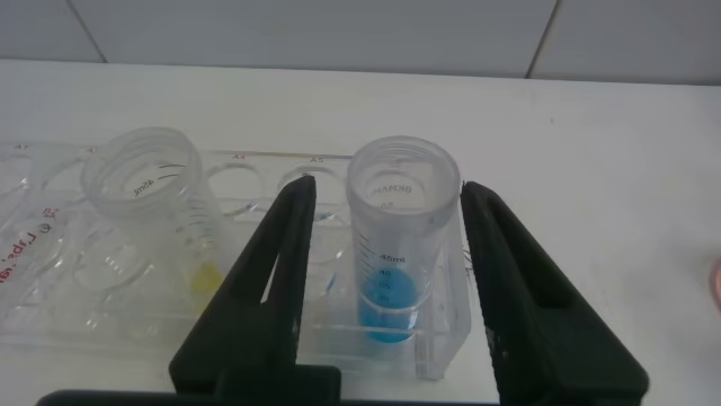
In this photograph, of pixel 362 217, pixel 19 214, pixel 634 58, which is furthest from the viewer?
pixel 634 58

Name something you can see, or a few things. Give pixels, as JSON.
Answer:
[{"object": "clear tube rack", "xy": [68, 287]}]

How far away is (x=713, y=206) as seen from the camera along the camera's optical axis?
24.4 cm

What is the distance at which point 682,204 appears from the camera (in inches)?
9.63

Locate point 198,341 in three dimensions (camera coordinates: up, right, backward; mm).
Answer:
(-28, -34, -77)

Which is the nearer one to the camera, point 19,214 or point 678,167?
point 19,214

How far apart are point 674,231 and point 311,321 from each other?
0.23 meters

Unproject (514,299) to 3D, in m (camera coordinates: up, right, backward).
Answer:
(-0.022, 0.038, -0.088)

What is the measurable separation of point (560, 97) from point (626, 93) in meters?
0.06

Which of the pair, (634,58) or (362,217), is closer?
(362,217)

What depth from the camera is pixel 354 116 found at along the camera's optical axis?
0.30 meters

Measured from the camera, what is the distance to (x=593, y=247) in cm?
22.4

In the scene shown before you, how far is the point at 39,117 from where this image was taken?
12.03 inches

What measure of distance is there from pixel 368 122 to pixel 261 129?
0.282 ft

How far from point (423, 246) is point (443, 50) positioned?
25.4 centimetres

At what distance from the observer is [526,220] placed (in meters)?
0.24

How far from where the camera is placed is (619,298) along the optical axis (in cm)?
20.4

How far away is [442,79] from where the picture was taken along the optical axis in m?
0.33
